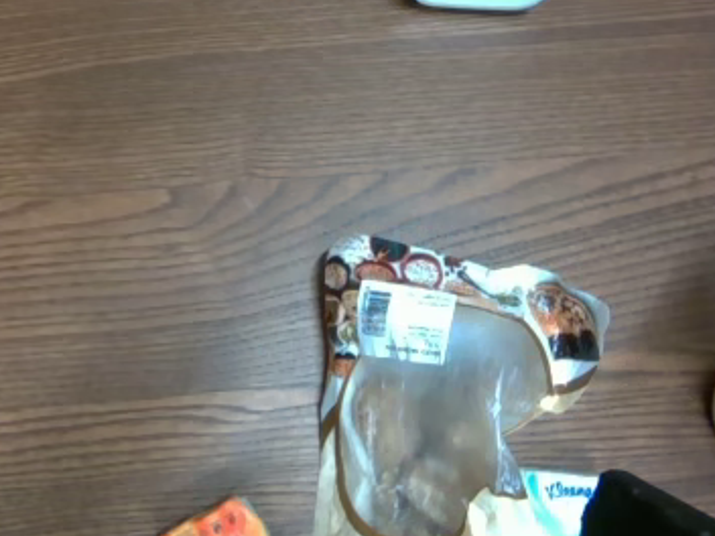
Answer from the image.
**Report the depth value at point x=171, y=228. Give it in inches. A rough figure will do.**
That's 15 inches.

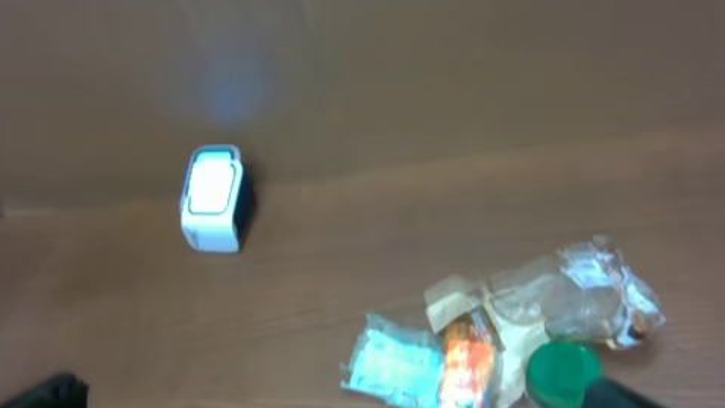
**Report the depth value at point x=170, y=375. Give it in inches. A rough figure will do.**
That's 24 inches.

